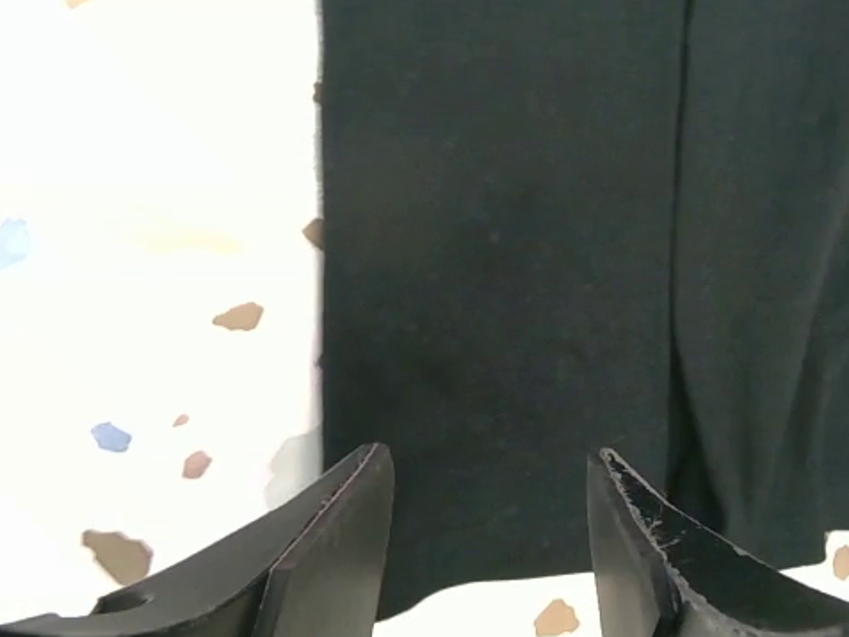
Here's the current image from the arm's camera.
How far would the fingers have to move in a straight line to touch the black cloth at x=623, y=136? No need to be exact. 122 mm
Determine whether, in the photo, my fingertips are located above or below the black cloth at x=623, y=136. below
